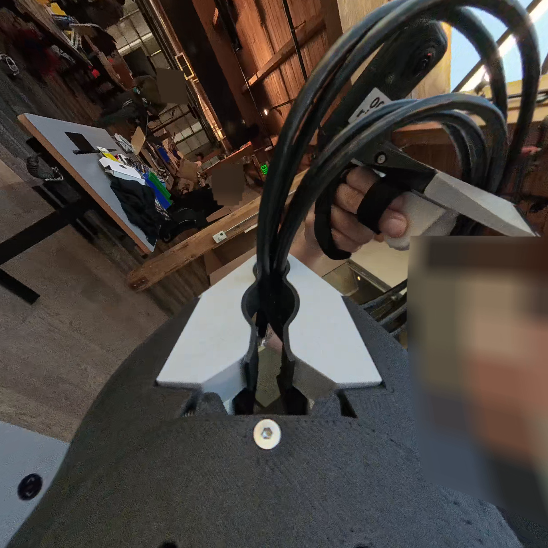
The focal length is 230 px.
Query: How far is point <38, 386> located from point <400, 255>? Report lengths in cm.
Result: 340 centimeters
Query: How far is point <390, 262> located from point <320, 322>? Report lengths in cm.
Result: 315 centimeters
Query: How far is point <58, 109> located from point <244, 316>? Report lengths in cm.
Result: 499 centimeters
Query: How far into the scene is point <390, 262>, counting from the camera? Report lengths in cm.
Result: 287 centimeters
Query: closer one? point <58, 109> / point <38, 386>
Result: point <38, 386>
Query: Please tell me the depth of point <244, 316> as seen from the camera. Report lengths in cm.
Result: 9 centimeters
